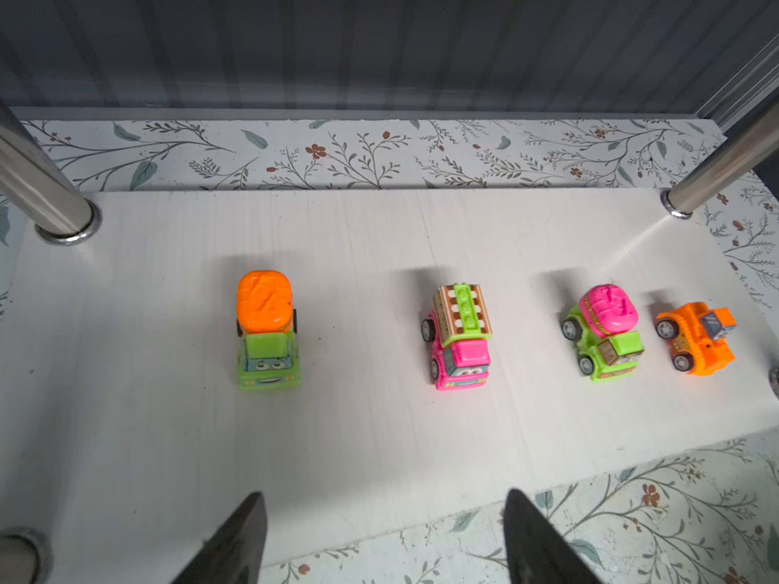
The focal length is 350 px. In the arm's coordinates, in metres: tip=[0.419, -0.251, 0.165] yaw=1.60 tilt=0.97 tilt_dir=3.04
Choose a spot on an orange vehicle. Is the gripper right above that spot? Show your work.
Orange vehicle: at (697, 327)
Going straight down, the gripper lands at: (348, 513)
Gap right in the picture ≈ 0.223 m
Gap up in the picture ≈ 0.099 m
Picture right, in the arm's axes = (cos(yaw), sin(yaw)) = (cos(1.60), sin(1.60)) = (-0.029, 1.000)
Picture up, in the arm's axes = (-sin(yaw), cos(yaw)) = (-1.000, -0.029)
Move = gap right * picture right + gap up * picture up = 0.223 * (-0.029, 1.000) + 0.099 * (-1.000, -0.029) = (-0.105, 0.220) m
New position = tip + move = (0.419, -0.251) + (-0.105, 0.220) = (0.314, -0.031) m
Length of the move = sqrt((-0.105)^2 + 0.220^2) = 0.244 m
Lined up (within 0.02 m)? 0.244 >= 0.02, so no
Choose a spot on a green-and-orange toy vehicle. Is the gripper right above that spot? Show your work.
Green-and-orange toy vehicle: at (264, 307)
Going straight down, the gripper lands at: (348, 513)
Gap right in the picture ≈ -0.046 m
Gap up in the picture ≈ 0.078 m
Picture right, in the arm's axes = (cos(yaw), sin(yaw)) = (cos(1.60), sin(1.60)) = (-0.029, 1.000)
Picture up, in the arm's axes = (-sin(yaw), cos(yaw)) = (-1.000, -0.029)
Move = gap right * picture right + gap up * picture up = -0.046 * (-0.029, 1.000) + 0.078 * (-1.000, -0.029) = (-0.077, -0.048) m
New position = tip + move = (0.419, -0.251) + (-0.077, -0.048) = (0.342, -0.299) m
Length of the move = sqrt((-0.077)^2 + (-0.048)^2) = 0.091 m
Lined up (within 0.02 m)? 0.091 >= 0.02, so no
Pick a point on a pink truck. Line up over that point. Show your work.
Pink truck: at (454, 327)
Going straight down, the gripper lands at: (348, 513)
Gap right in the picture ≈ 0.048 m
Gap up in the picture ≈ 0.079 m
Picture right, in the arm's axes = (cos(yaw), sin(yaw)) = (cos(1.60), sin(1.60)) = (-0.029, 1.000)
Picture up, in the arm's axes = (-sin(yaw), cos(yaw)) = (-1.000, -0.029)
Move = gap right * picture right + gap up * picture up = 0.048 * (-0.029, 1.000) + 0.079 * (-1.000, -0.029) = (-0.080, 0.046) m
New position = tip + move = (0.419, -0.251) + (-0.080, 0.046) = (0.339, -0.205) m
Length of the move = sqrt((-0.080)^2 + 0.046^2) = 0.092 m
Already lined up (within 0.02 m)? 0.092 >= 0.02, so no
